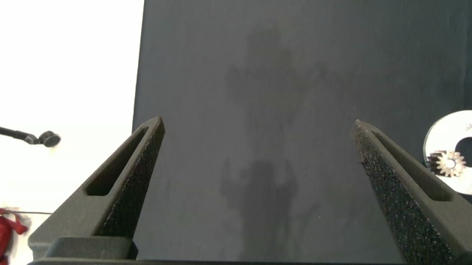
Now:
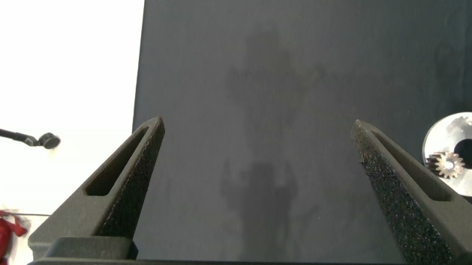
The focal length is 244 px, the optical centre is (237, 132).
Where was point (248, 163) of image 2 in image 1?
[248, 162]
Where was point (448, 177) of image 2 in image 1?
[449, 176]
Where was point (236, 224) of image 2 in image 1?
[236, 223]
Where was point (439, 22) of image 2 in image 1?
[441, 20]
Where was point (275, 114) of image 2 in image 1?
[275, 113]
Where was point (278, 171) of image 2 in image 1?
[279, 170]
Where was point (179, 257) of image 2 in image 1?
[179, 255]
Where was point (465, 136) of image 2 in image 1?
[466, 134]
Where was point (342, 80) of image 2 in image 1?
[343, 79]
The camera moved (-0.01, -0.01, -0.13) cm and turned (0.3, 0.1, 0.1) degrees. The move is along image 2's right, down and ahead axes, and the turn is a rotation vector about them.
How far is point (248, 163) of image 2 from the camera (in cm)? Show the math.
Match in image 1: (248, 162)
Lens distortion: small
With the camera's turn undone = (248, 162) rotated by (-0.3, -0.1, -0.1) degrees = (248, 163)
Disparity in x = 248 - 248 = 0 px, too small to triangulate
Estimated depth ≈ 45.1 cm
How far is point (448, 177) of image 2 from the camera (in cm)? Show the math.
Match in image 1: (449, 176)
Lens distortion: small
With the camera's turn undone = (449, 176) rotated by (-0.3, -0.1, -0.1) degrees = (449, 177)
Disparity in x = 449 - 448 = 1 px, too small to triangulate
Estimated depth ≈ 39.6 cm
